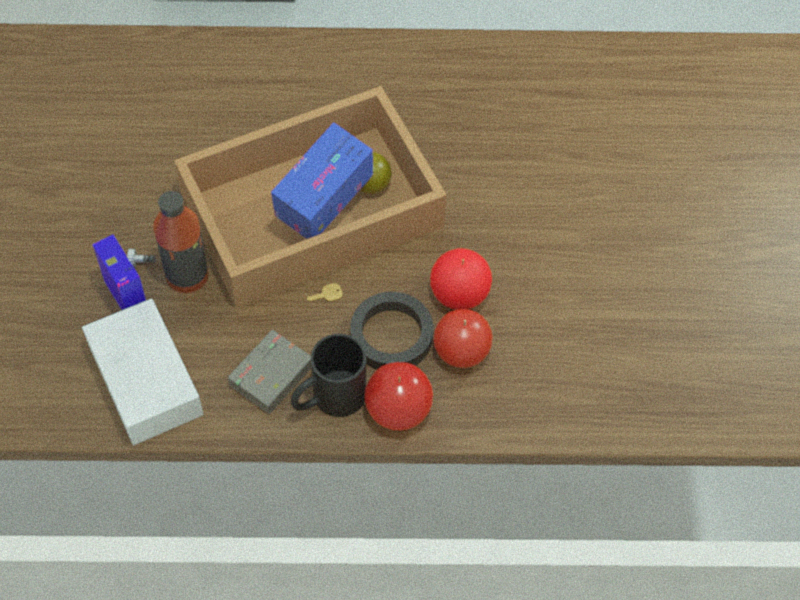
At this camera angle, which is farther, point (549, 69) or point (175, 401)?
point (549, 69)

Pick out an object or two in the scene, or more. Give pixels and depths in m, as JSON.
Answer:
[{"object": "key", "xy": [328, 293], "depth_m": 1.751}, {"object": "box", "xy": [143, 371], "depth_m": 1.634}]

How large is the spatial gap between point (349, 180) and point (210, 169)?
20.6 centimetres

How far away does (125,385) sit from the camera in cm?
162.4

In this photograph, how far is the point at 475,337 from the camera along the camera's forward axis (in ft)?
5.42

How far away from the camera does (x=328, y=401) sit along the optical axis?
1.63 m

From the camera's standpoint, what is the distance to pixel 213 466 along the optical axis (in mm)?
2575

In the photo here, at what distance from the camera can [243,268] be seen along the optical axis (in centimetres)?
168.4

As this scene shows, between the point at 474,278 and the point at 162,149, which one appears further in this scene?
the point at 162,149

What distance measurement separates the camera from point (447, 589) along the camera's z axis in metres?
1.09

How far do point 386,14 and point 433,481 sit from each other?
1.19 metres

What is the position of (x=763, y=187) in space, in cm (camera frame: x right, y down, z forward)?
(50.1, -15.5, 185.4)

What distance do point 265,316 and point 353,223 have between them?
6.51 inches

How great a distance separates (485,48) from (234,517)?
104.6 centimetres

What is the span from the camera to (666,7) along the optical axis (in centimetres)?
320.0

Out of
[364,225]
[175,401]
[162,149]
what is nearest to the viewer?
[175,401]

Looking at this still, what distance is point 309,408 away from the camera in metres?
1.64

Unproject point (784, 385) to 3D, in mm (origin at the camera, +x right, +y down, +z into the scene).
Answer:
(485, 108, 1696)
